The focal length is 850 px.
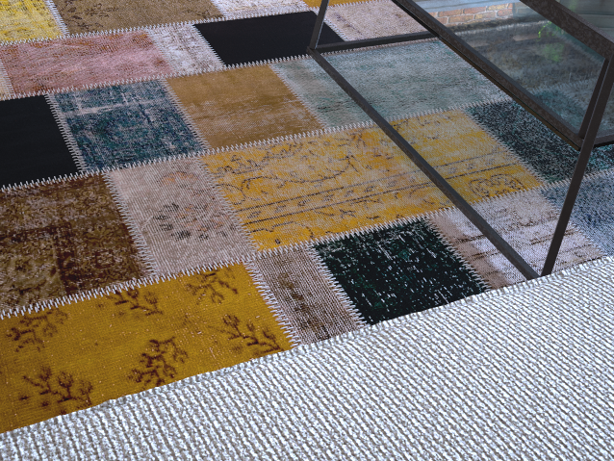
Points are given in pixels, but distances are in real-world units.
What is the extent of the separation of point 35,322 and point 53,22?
0.96 meters

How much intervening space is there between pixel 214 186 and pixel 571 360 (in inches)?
34.8

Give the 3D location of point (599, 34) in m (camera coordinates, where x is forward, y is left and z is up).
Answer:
(1.15, -0.40, 0.27)

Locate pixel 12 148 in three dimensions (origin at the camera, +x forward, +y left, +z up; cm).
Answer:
(152, 52, 14)

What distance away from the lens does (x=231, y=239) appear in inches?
54.1

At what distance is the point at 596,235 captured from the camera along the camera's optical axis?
1.47m

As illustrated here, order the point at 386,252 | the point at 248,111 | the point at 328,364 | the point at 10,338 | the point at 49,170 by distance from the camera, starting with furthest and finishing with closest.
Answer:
1. the point at 248,111
2. the point at 49,170
3. the point at 386,252
4. the point at 10,338
5. the point at 328,364

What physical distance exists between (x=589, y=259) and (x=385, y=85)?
24.7 inches

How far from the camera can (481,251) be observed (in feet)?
4.61

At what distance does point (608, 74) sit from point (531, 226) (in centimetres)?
38

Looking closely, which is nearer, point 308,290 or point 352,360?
point 352,360

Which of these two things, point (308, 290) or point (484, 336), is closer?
point (484, 336)

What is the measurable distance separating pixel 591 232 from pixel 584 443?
35.9 inches

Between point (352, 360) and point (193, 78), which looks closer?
point (352, 360)

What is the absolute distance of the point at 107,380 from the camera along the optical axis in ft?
3.68

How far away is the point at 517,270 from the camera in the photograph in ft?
4.51

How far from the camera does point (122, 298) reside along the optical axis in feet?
4.08

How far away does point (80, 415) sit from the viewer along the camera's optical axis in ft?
2.18

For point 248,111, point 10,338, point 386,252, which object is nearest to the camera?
point 10,338

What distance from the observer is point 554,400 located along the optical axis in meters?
0.66

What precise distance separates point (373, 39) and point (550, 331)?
1306mm

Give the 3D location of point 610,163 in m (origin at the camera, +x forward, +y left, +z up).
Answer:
(1.66, -0.59, 0.13)

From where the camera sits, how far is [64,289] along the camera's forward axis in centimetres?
125
